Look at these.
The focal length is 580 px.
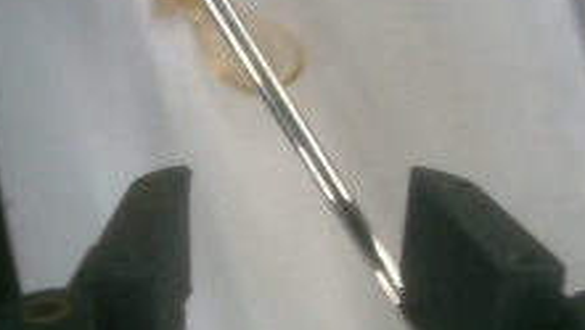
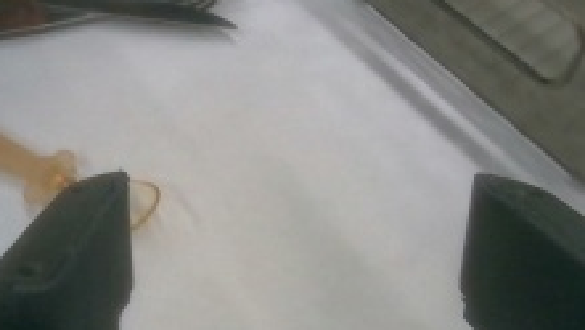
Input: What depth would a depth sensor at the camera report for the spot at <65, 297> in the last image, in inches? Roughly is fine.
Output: Approximately 3 inches
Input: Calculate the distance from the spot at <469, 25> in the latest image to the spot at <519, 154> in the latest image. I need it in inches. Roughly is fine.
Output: Approximately 2 inches
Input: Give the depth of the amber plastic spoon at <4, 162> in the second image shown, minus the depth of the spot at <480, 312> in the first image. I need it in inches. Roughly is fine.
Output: 6 inches
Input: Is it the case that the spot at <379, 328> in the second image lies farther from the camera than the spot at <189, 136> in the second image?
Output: Nope
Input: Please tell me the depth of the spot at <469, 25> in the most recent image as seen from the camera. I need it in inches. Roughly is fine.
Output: Approximately 9 inches
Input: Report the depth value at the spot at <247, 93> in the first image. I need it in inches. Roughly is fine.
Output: Approximately 8 inches
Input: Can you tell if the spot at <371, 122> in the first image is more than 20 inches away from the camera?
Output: Nope
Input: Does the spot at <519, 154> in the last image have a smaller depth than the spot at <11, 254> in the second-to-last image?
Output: Nope
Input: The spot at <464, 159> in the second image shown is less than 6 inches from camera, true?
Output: Nope
